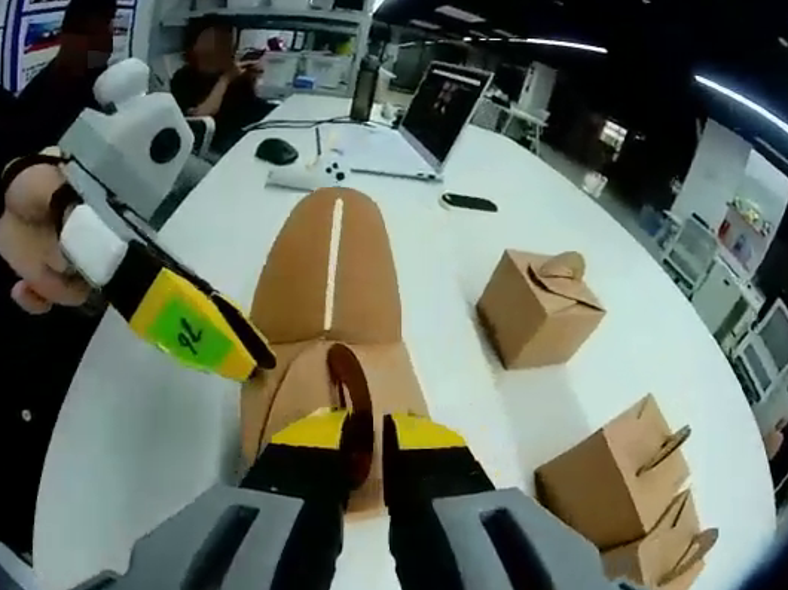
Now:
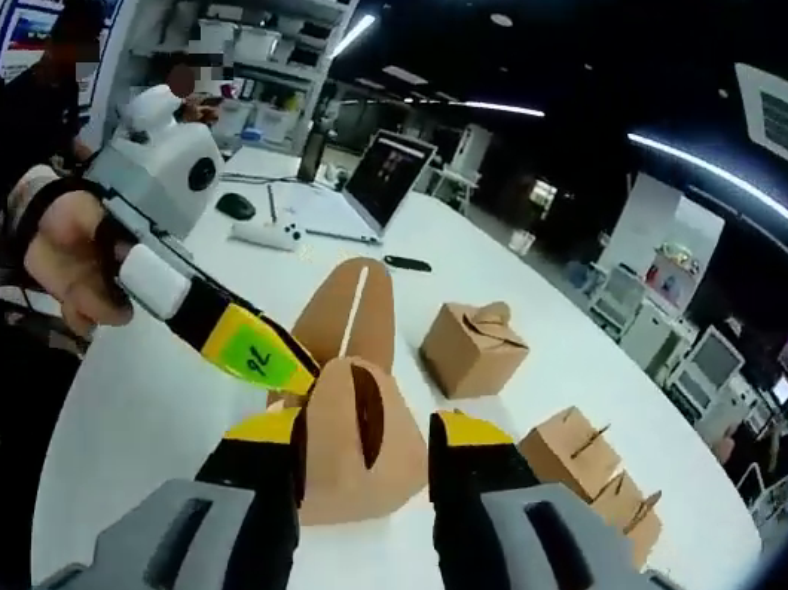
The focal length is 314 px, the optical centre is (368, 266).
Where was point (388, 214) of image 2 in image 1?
[446, 149]
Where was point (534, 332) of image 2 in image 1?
[610, 290]
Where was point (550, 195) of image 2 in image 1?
[621, 136]
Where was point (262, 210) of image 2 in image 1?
[307, 153]
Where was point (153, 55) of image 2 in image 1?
[187, 22]
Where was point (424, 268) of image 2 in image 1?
[489, 207]
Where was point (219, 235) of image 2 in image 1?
[257, 183]
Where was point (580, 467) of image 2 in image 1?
[644, 488]
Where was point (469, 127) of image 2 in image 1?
[532, 64]
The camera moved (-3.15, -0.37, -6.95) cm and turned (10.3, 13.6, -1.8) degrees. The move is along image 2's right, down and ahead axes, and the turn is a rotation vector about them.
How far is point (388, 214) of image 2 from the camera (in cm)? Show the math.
Same point in image 1: (446, 149)
Lens distortion: too large to triangulate
Depth by eye ≈ 73.3 cm
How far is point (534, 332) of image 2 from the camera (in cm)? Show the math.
Same point in image 1: (610, 290)
Lens distortion: too large to triangulate
Depth by eye ≈ 61.4 cm
